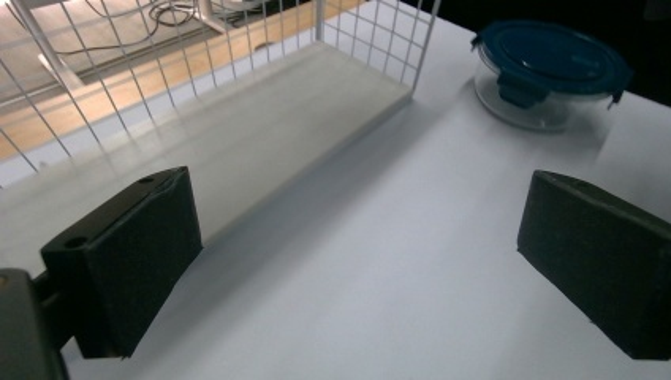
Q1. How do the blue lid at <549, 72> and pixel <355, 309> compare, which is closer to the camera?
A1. Pixel <355, 309>.

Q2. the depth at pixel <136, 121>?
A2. 34.5 cm.

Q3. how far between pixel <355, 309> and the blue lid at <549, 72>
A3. 30.5 cm.

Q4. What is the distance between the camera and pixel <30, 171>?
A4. 29.7 cm.

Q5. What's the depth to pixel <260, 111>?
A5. 35.1 cm.

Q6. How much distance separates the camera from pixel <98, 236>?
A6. 6.1 cm.

